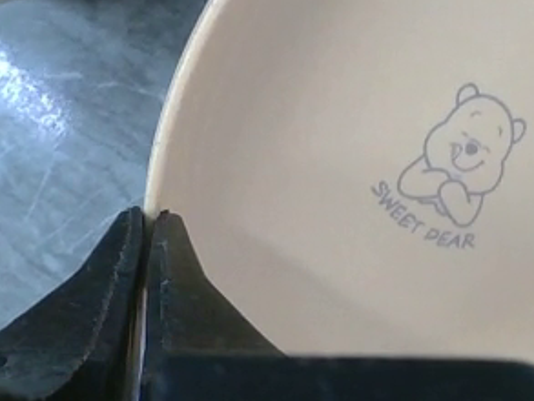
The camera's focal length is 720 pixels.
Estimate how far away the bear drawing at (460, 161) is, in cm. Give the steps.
Actual span ≈ 3.3 cm
Edges: (431, 207), (500, 101)
Apparent span = √((500 − 431)² + (207 − 101)²) = 126 px
Depth = focal length × actual span / apparent span = 720 × 3.3 / 126 = 18.9 cm
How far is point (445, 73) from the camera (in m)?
0.180
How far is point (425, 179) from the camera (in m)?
0.185
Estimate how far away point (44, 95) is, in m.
0.301
